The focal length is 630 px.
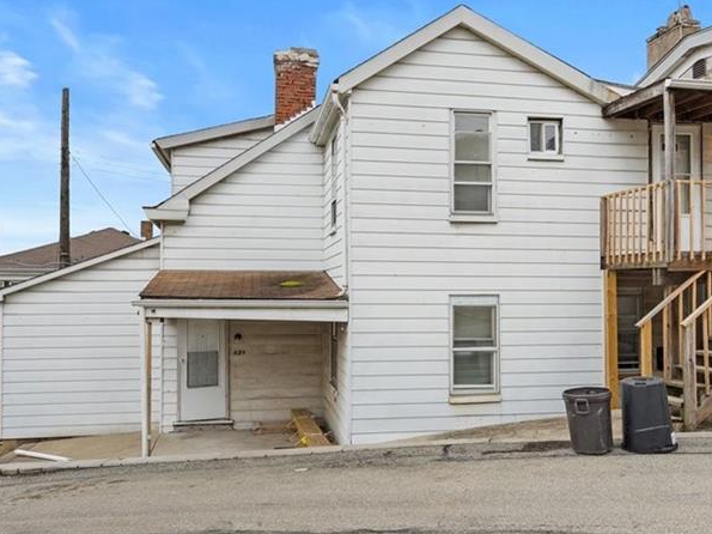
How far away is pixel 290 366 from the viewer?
42.2 ft

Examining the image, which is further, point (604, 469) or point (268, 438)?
point (268, 438)

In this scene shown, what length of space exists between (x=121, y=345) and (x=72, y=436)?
218 cm

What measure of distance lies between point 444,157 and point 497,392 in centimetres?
388

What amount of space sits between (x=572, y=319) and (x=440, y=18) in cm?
532

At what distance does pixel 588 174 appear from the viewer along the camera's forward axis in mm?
10579

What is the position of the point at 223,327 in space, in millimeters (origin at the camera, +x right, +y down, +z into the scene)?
(-2660, 1217, 12603)

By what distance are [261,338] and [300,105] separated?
5.67 meters

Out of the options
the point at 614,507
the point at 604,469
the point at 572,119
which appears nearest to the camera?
the point at 614,507

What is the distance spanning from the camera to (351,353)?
9.88m

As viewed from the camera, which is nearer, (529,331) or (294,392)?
(529,331)

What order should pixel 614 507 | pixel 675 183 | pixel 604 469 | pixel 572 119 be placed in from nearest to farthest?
pixel 614 507
pixel 604 469
pixel 675 183
pixel 572 119

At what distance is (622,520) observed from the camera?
556 cm

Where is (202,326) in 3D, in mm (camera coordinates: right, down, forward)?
(-3057, 1189, 12567)

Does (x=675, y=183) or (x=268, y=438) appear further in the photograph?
(x=268, y=438)

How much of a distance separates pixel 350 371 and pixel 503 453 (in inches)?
104

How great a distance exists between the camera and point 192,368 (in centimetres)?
1255

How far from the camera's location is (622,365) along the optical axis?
11225mm

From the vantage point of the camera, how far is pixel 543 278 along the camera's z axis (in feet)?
34.0

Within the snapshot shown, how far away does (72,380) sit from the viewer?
13441 millimetres

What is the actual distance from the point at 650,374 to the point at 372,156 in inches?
206

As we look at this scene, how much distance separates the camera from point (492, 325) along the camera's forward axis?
10.2 metres

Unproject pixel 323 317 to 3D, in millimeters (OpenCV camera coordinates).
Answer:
(-512, 812, 9977)
